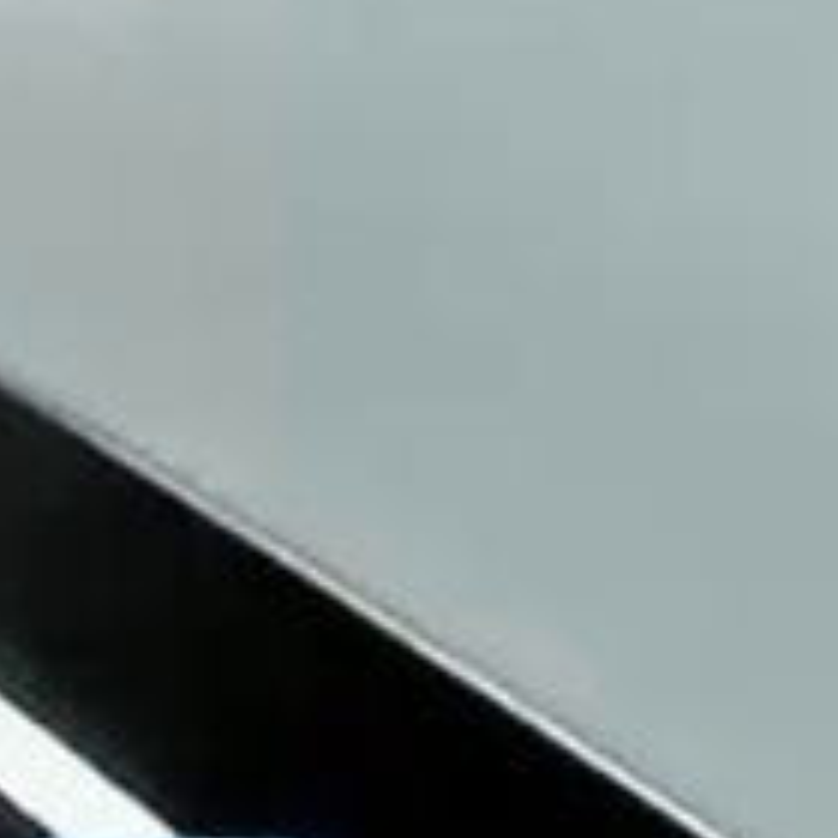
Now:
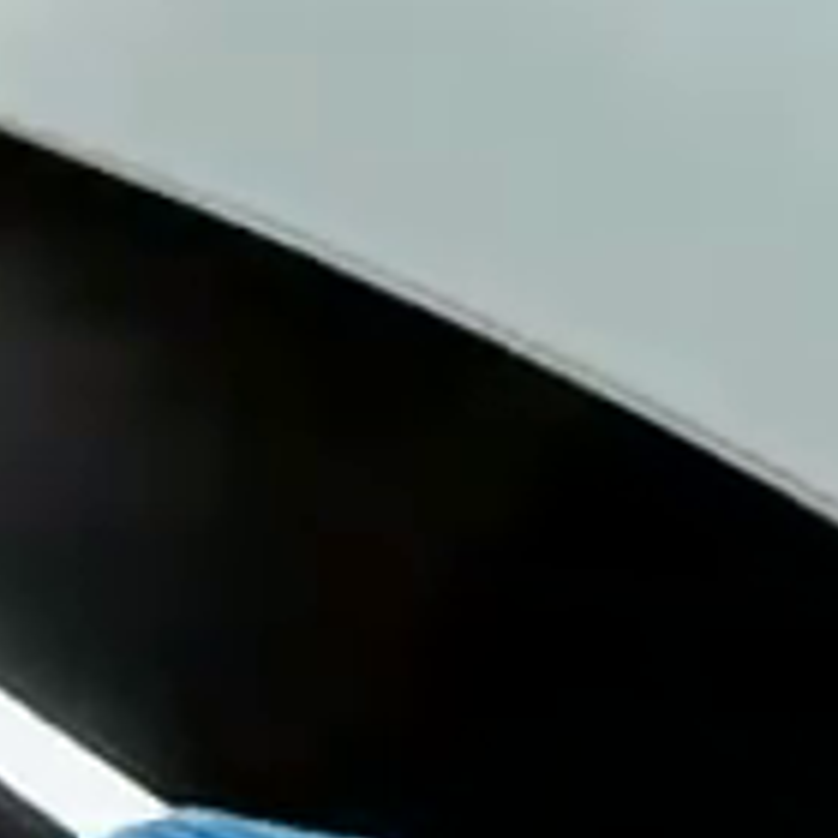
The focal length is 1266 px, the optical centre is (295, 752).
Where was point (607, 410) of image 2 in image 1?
[613, 796]
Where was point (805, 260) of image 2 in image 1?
out of view
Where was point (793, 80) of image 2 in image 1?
out of view
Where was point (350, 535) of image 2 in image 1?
out of view
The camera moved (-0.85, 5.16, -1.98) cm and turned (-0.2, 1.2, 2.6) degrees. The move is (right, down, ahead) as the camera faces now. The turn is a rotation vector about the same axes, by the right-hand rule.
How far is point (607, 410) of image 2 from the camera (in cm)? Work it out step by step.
Match in image 1: (613, 796)
Lens distortion: too large to triangulate
Estimated depth ≈ 17.1 cm
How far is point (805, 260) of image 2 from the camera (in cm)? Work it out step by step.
Match in image 1: out of view, so can't triangulate
Estimated depth ≈ 18.7 cm
